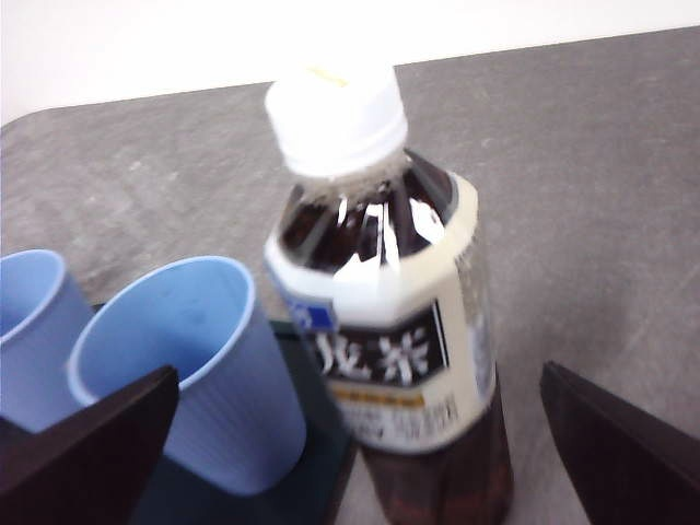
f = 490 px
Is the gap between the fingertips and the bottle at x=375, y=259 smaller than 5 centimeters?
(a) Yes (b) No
a
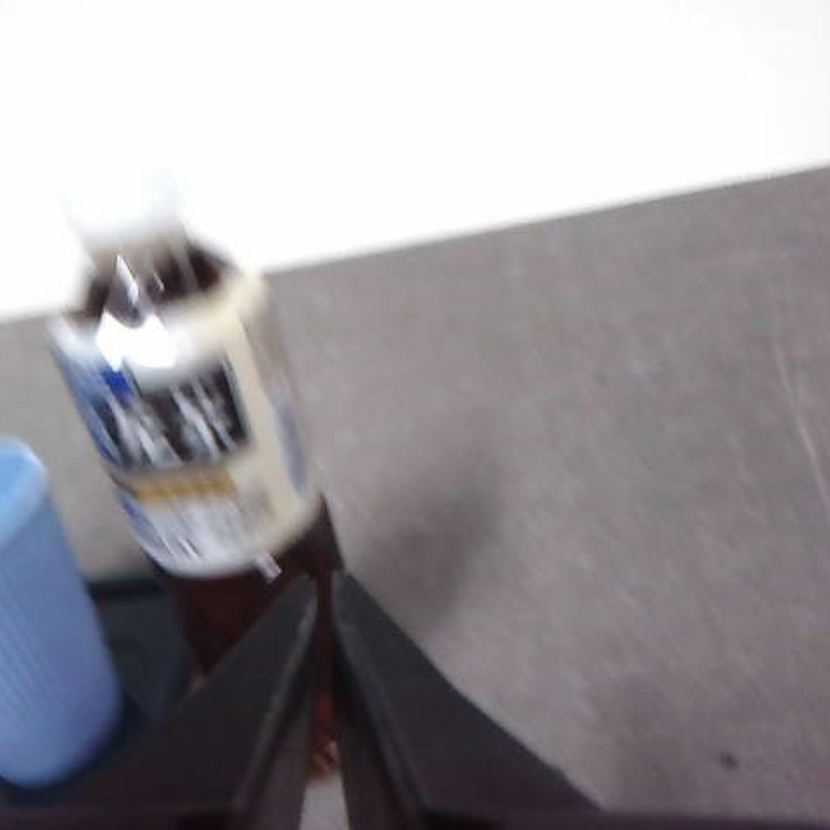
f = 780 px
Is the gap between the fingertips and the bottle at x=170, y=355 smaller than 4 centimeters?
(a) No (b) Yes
a
